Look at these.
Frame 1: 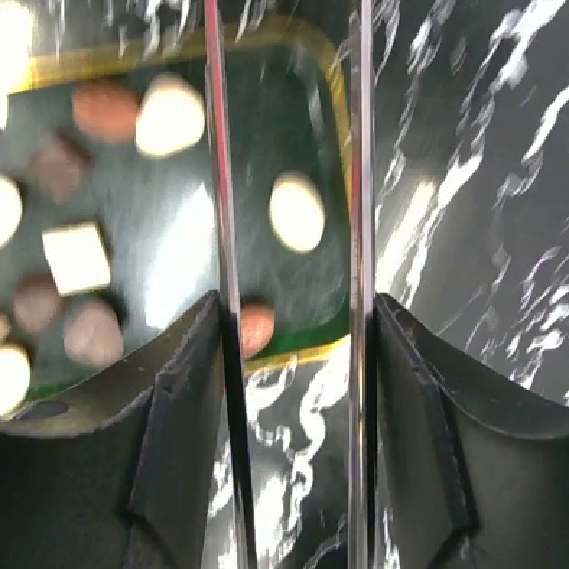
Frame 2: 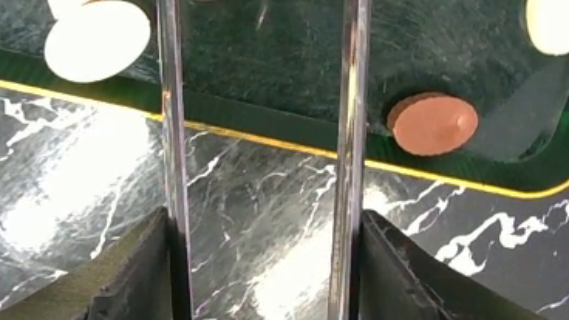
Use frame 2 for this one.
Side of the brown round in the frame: right.
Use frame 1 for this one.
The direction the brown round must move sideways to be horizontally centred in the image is right.
